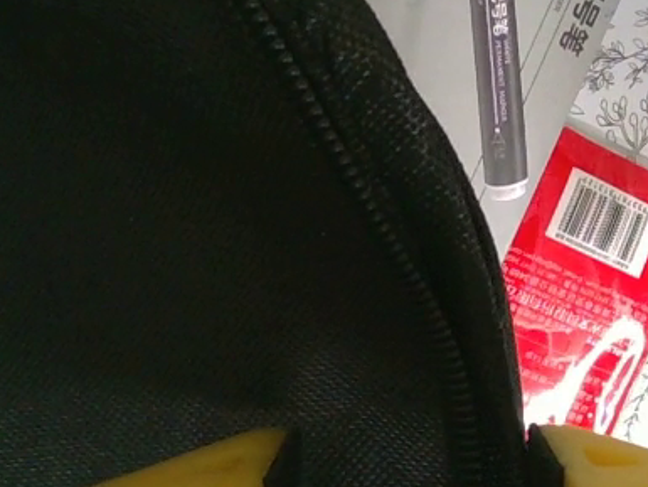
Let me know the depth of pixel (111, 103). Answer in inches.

approx. 4.2 in

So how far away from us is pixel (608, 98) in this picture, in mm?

approx. 229 mm

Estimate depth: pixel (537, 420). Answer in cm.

approx. 23.7 cm

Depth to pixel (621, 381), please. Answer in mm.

approx. 238 mm

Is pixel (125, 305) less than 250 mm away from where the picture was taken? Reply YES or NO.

YES

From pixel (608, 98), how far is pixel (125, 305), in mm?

approx. 189 mm

